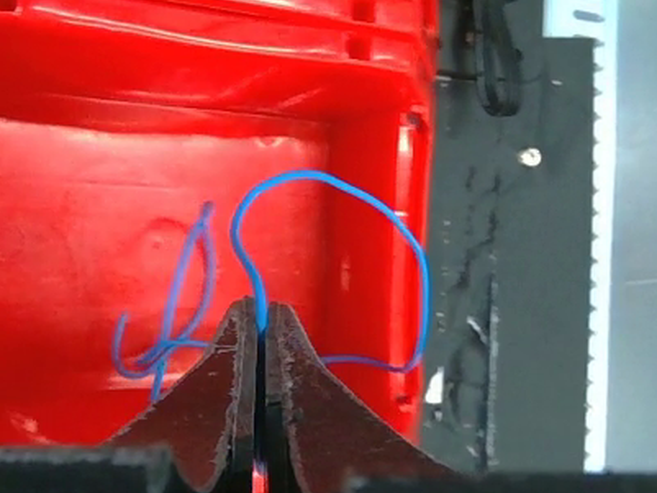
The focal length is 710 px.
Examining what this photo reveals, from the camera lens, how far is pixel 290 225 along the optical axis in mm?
262

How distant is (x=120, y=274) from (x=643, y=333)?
0.799 ft

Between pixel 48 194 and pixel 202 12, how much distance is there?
0.092 meters

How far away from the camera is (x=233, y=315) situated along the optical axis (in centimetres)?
13.5

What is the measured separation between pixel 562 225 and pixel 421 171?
0.104 meters

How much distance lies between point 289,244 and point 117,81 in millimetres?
89

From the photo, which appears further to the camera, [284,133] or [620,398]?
[620,398]

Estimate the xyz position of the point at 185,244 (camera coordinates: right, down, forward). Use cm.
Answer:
(-5.0, -0.1, 24.5)

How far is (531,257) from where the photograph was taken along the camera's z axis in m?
0.310

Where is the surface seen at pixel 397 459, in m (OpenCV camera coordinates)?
(0.007, 0.023, 0.077)

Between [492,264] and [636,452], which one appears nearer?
[492,264]

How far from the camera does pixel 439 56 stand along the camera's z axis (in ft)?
0.922

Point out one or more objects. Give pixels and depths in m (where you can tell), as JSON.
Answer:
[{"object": "red bin", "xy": [53, 76], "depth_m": 0.196}, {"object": "thin blue cable", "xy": [303, 176]}, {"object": "black rail", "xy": [512, 215], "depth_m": 0.304}]

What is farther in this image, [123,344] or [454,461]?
[454,461]

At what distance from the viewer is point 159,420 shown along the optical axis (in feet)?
0.281

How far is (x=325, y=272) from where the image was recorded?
266mm

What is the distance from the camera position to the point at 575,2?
31.9 centimetres

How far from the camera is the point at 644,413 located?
345 millimetres
